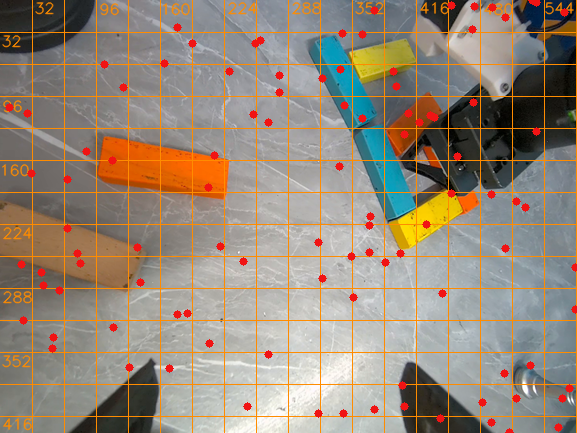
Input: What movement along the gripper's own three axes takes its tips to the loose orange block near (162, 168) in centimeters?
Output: 8.9 left, 3.8 up, 13.2 forward
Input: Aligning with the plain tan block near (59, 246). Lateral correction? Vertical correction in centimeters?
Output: 14.2 left, 0.4 up
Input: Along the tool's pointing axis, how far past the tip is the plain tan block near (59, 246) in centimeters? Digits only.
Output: 8.3
